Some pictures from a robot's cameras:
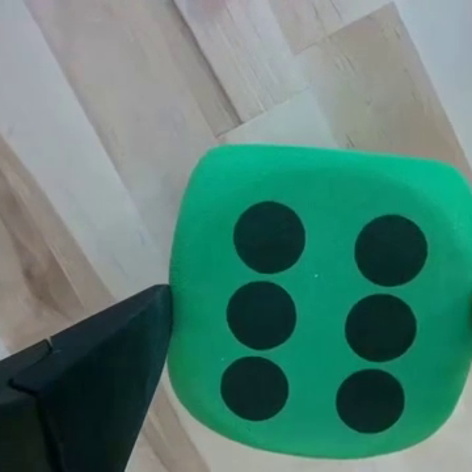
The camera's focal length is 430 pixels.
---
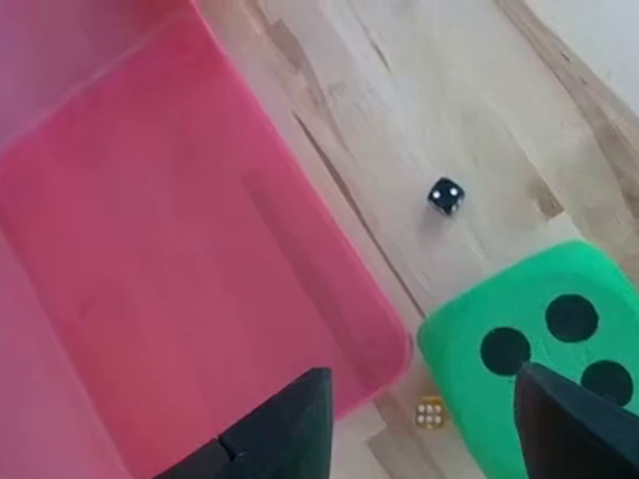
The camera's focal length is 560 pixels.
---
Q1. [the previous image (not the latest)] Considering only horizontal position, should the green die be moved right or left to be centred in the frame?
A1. left

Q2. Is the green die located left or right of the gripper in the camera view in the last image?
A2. right

